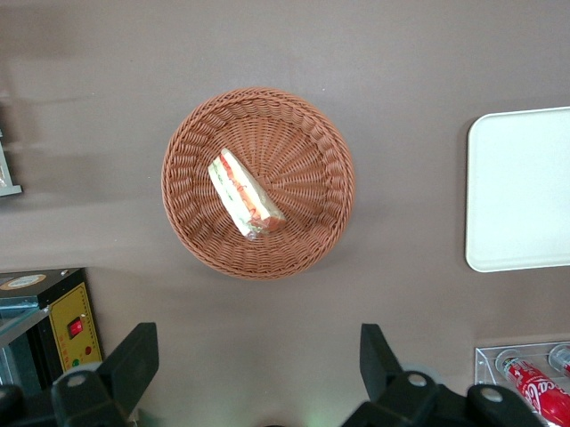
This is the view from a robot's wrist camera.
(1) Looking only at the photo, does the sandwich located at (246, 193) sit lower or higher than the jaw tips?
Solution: Higher
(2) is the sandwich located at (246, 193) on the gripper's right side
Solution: No
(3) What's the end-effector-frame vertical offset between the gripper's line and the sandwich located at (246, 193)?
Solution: Up by 1.3 inches
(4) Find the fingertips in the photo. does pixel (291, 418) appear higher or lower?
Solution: Lower
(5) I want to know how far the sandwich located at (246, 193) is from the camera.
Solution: 19.0 inches
